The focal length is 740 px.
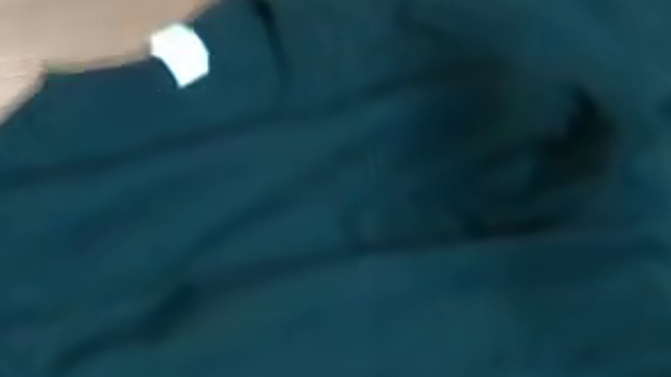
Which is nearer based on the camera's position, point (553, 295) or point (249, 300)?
point (249, 300)

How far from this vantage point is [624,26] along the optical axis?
699 mm

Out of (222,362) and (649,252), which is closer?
(222,362)

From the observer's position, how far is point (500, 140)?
56.9 cm

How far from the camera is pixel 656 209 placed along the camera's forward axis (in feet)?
1.986

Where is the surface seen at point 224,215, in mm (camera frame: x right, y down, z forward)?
(-65, 16, 426)

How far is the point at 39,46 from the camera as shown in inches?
16.66

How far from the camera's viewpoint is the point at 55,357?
339 millimetres

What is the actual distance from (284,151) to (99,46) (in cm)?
13.3

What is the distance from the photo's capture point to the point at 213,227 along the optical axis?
1.371ft

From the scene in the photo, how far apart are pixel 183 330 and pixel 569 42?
42.3 cm

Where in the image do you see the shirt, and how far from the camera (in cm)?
(377, 220), 47.9 cm

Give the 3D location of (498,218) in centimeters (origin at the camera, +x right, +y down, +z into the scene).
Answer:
(10.7, 2.0, 53.1)

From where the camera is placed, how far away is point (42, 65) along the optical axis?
41.8cm

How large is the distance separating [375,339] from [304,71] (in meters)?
0.187

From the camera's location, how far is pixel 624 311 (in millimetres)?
532

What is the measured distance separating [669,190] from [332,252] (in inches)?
12.19

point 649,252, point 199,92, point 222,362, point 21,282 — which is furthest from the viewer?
point 649,252
